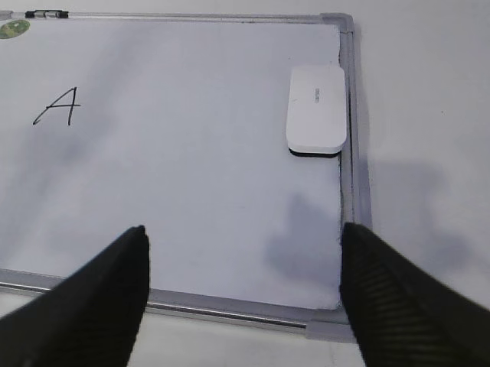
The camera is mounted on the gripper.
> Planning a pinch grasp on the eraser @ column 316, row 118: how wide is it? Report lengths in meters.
0.063 m.
